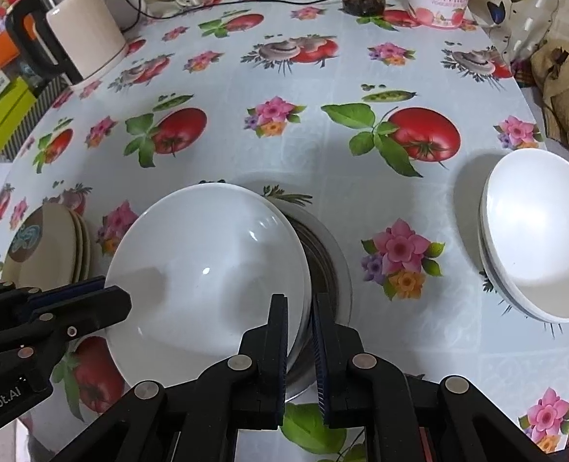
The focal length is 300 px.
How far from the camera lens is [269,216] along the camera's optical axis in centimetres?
14.3

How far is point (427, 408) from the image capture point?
6.1 cm

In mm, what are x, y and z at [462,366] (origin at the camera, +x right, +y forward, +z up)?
(112, 153, -87)

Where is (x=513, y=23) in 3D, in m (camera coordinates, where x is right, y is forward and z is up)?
(0.430, 0.338, 0.394)

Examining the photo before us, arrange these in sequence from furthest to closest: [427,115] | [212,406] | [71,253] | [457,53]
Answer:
[457,53], [427,115], [71,253], [212,406]

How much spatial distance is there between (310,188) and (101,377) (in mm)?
235

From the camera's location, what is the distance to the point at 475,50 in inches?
11.04

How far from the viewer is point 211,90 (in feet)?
1.030

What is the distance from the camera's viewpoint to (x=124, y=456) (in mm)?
43

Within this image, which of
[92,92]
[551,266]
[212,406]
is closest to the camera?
[212,406]

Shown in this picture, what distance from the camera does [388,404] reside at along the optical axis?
6.0cm

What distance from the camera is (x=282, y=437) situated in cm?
15.8

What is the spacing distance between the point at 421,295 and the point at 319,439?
0.374 ft

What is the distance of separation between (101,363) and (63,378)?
0.197 ft

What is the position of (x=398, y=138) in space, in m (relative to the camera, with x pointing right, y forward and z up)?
(0.098, 0.236, 0.079)

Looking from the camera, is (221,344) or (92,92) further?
(92,92)

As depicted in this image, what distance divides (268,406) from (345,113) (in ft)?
0.833

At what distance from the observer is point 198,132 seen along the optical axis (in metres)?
0.286

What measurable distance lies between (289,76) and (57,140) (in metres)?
0.372

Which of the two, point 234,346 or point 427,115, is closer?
point 234,346

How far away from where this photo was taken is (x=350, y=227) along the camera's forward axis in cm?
21.0

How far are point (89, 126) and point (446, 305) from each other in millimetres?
471
